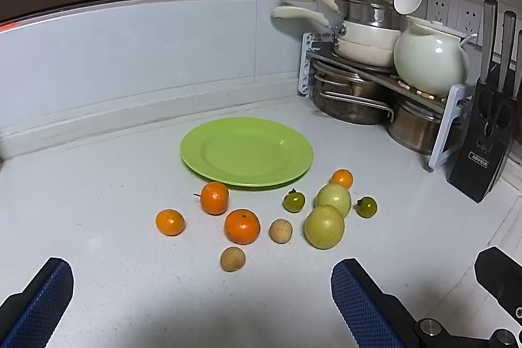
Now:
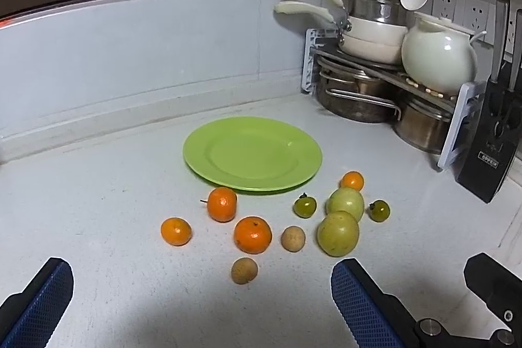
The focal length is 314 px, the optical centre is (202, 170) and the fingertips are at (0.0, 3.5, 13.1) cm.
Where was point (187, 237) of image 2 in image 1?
[180, 228]
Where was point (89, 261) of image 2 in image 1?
[86, 251]
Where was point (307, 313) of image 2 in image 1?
[292, 301]
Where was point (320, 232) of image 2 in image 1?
[306, 225]
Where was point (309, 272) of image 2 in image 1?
[296, 263]
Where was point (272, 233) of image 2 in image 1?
[260, 225]
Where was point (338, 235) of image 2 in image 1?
[323, 228]
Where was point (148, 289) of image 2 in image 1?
[141, 277]
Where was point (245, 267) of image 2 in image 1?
[233, 256]
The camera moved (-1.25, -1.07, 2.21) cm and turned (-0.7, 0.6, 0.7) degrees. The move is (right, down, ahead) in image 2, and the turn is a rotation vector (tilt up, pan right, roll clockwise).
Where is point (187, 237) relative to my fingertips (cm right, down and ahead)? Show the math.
In image 1: (180, 228)
Lens distortion: small
Without the rotation = (180, 228) rotated by (0.7, -0.6, -0.7) degrees = (177, 224)
Parallax in y = 224 - 237 = -13 px
Pixels from centre = 224 - 170 = 54 px
Depth = (focal length · move down - pixels from centre · move ahead) / parallax = (314 · (-1.07) - 54 · 2.21) / (-13) = (-335.98 - 119.34) / (-13) = -455.32 / (-13) = 35.0 cm
Right of the camera = (x - centre x) · depth / focal length = (187 - 202) · 35.0 / 314 = -1.7 cm
Down from the camera = (y - centre y) · depth / focal length = (237 - 170) · 35.0 / 314 = 7.5 cm
Offset = (right, down, depth) - fingertips = (-1.7, 7.5, 35.0) - (0.0, 3.5, 13.1) = (-1.7, 4.0, 21.9) cm
Would the fingertips close on that exact spot? no
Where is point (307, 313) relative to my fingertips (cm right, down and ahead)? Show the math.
In image 1: (292, 301)
Lens distortion: too large to triangulate
Depth by eye ≈ 27.7 cm
Right of the camera ≈ 10.5 cm
Down from the camera ≈ 14.2 cm
Offset = (right, down, depth) - fingertips = (10.5, 14.2, 27.7) - (0.0, 3.5, 13.1) = (10.5, 10.7, 14.6) cm
Would the fingertips close on that exact spot? no
